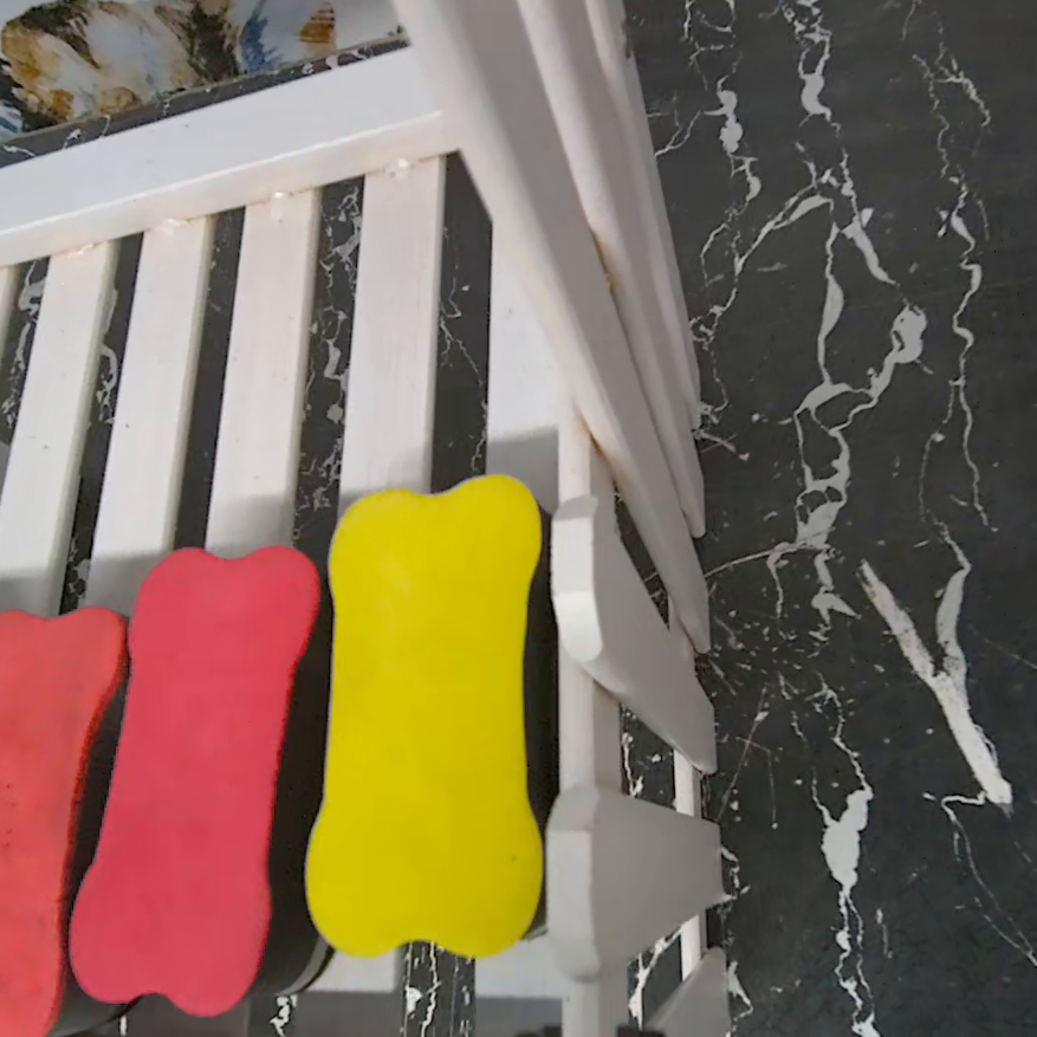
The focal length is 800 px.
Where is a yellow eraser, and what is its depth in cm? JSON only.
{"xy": [426, 837], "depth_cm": 12.4}
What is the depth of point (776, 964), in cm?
24.1
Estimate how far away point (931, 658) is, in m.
0.251
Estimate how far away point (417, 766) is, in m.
0.127
